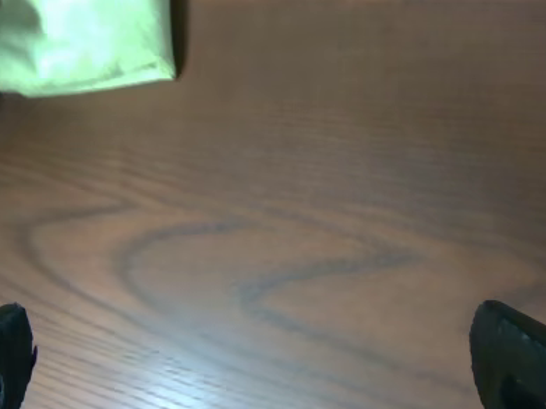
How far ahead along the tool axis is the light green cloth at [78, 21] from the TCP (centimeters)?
29.5
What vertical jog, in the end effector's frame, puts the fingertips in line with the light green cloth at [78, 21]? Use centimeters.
3.1 up
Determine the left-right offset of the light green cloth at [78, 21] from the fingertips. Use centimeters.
13.1 left
